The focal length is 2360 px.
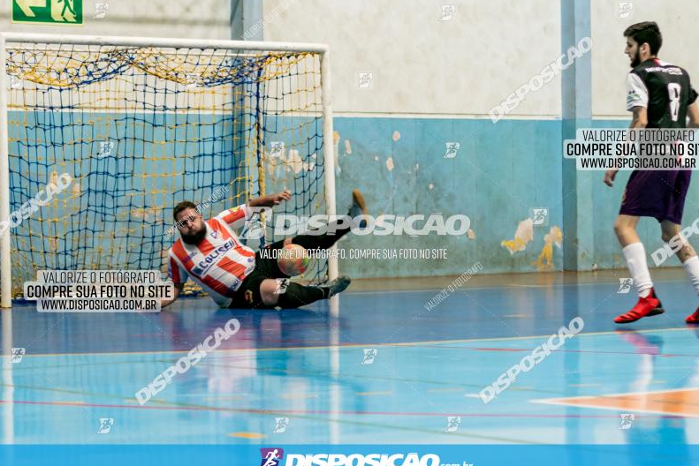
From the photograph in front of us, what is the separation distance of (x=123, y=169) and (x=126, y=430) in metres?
20.2

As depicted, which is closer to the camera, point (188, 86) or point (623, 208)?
point (623, 208)

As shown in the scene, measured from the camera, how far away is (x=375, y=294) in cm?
2626

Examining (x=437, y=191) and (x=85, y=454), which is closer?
(x=85, y=454)

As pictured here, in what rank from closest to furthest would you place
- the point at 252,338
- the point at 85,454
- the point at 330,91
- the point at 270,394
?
the point at 85,454, the point at 270,394, the point at 252,338, the point at 330,91

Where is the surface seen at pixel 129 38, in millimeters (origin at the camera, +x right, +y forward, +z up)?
(-2277, 24474, 2016)

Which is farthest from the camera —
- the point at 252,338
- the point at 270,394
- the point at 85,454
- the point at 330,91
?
the point at 330,91

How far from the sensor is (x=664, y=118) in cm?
1783

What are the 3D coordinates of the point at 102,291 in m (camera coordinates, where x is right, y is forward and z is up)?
(-2.32, 22.28, -0.55)

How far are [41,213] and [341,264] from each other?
17.3 feet

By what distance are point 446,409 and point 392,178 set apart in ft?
75.0

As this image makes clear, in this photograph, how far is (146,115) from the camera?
29302 mm

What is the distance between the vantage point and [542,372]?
39.8 ft

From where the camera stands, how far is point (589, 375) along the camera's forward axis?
1187 cm

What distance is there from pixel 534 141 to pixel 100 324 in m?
16.4

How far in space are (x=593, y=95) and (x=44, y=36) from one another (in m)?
13.3

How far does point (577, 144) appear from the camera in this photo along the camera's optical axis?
35015 millimetres

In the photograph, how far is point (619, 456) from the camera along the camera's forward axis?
7.72m

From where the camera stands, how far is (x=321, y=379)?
11.8 metres

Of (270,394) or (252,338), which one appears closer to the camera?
(270,394)

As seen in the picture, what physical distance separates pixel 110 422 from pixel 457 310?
11995mm

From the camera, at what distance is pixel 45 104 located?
1109 inches

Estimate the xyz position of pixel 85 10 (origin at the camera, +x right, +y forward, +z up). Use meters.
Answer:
(-3.27, 29.26, 2.76)
